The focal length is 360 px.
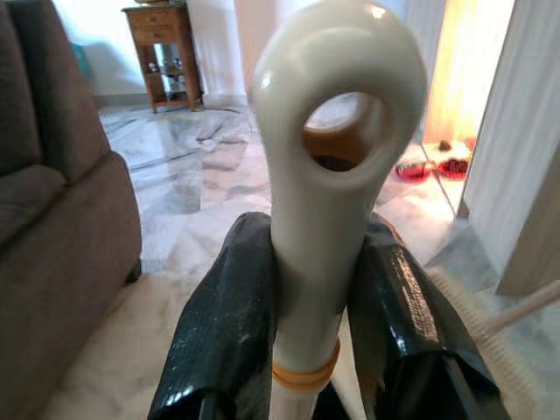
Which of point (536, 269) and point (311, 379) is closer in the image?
point (311, 379)

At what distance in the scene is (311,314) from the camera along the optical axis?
0.284 ft

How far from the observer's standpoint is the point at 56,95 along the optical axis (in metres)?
0.804

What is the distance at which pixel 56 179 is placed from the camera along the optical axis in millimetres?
793

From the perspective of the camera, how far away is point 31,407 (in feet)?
2.460

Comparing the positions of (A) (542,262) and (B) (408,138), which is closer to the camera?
(B) (408,138)

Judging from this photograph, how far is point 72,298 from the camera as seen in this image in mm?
811

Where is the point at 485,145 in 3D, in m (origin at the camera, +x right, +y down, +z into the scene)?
(0.649, -0.200, 1.127)

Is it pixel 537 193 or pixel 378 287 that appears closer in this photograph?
pixel 378 287

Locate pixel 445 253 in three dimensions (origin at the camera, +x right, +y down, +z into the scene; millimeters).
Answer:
(551, 154, 1190)

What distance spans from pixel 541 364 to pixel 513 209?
390 mm

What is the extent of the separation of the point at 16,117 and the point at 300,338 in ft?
2.969

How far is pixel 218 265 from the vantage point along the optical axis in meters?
0.072

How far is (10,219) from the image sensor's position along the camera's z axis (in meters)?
0.746

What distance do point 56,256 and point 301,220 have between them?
35.18 inches

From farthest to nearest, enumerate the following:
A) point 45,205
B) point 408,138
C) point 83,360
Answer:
point 83,360 → point 45,205 → point 408,138

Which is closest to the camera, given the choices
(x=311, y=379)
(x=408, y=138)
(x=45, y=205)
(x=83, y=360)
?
(x=408, y=138)

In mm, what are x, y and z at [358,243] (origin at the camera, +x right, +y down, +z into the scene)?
(16, 8, 75)

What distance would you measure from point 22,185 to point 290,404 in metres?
0.871

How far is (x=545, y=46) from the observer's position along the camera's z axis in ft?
2.744

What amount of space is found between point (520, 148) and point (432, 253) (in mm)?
427

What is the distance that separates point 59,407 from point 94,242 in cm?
40.3

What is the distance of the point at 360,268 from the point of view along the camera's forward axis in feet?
0.261
